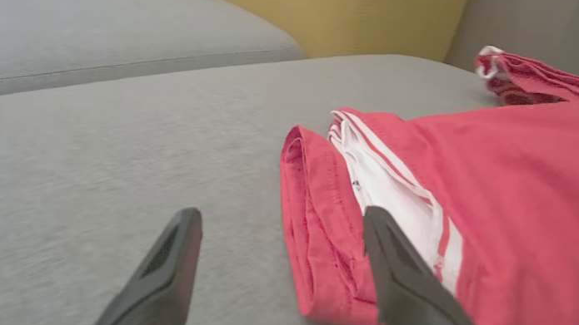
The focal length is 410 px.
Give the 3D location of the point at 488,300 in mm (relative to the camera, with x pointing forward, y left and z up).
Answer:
(158, -78, -55)

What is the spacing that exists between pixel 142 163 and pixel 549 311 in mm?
205

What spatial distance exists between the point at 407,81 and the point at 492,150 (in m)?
0.25

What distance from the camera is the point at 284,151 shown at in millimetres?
244

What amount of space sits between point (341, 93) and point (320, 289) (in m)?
0.25

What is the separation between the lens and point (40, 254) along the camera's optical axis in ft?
0.52

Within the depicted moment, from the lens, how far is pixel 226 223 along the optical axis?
19.2cm

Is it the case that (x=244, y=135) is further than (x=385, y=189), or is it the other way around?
(x=244, y=135)

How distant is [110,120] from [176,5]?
19.02 inches

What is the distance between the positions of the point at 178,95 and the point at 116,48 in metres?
0.26

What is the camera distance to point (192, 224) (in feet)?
0.32

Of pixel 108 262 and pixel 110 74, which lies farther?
pixel 110 74

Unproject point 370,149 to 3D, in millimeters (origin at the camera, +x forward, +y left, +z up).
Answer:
(235, -46, 7)

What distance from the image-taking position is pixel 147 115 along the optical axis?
0.920 feet

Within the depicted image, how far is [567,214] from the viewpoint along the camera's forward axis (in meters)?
0.20

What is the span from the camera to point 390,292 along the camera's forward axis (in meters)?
0.08

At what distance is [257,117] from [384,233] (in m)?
0.21

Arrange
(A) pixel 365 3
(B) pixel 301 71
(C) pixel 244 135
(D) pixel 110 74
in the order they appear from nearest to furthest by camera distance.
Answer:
(C) pixel 244 135, (B) pixel 301 71, (D) pixel 110 74, (A) pixel 365 3

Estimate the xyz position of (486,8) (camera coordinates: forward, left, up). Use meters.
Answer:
(0.794, -0.372, 0.292)

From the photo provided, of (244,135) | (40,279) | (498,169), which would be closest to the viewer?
(40,279)

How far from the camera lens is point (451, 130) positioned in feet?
0.84

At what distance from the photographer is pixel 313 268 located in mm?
162

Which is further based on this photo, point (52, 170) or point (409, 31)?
point (409, 31)
